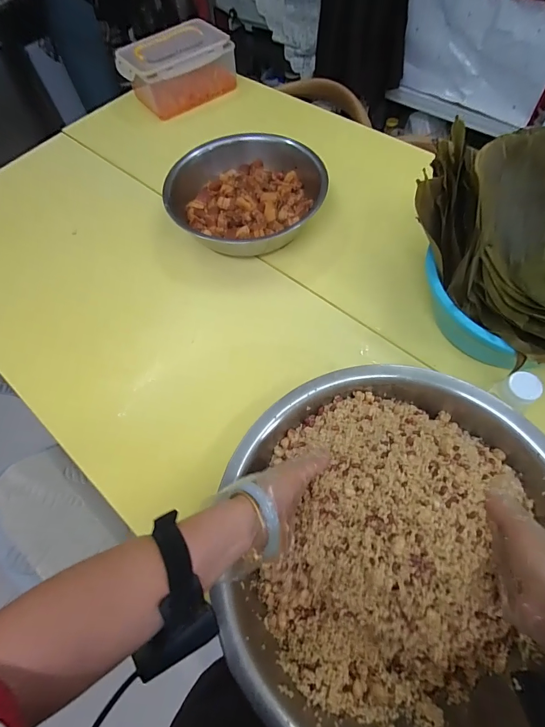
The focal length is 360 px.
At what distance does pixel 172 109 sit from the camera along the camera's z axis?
100.1cm

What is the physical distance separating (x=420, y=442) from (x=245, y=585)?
25.9cm

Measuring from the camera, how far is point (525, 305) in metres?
0.531

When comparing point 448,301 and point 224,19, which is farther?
point 224,19

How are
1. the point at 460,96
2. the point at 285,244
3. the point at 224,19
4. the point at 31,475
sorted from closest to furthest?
1. the point at 31,475
2. the point at 285,244
3. the point at 460,96
4. the point at 224,19

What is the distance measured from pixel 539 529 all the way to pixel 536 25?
1575 millimetres

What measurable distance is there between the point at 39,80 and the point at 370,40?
5.020 feet

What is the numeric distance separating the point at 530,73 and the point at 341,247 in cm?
114.2

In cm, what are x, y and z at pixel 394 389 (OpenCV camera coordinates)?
(17.3, 3.6, 51.0)

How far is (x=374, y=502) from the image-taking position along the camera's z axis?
0.367m

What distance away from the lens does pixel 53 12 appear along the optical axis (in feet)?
4.384

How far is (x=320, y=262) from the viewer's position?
28.05 inches

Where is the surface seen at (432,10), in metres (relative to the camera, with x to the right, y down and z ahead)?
(0.564, -1.248, 1.278)

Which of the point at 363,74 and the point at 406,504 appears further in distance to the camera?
the point at 363,74

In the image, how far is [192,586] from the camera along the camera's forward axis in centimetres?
29.5

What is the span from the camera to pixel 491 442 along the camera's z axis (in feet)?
1.553

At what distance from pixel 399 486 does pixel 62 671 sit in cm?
30.6

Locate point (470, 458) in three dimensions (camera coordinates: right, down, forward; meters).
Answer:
(0.230, 0.111, 0.420)

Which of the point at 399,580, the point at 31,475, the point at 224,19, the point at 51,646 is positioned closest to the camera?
the point at 51,646

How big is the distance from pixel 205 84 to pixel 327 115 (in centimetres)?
34.9

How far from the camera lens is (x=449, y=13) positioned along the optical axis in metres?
1.257

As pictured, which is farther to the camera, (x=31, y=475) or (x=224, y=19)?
(x=224, y=19)

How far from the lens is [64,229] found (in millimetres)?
849
